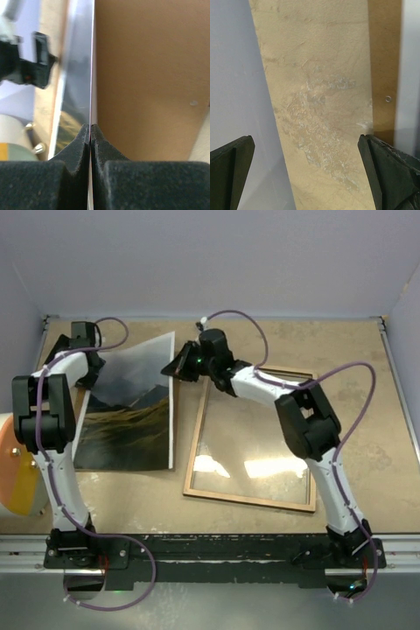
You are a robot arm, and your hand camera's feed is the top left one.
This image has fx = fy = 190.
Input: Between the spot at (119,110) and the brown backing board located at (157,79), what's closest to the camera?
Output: the brown backing board located at (157,79)
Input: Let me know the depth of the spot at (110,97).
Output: around 267 mm
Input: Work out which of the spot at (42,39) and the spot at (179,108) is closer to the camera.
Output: the spot at (179,108)
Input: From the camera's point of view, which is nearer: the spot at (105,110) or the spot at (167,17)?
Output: the spot at (167,17)
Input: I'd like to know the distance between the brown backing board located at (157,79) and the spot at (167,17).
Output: around 61 mm
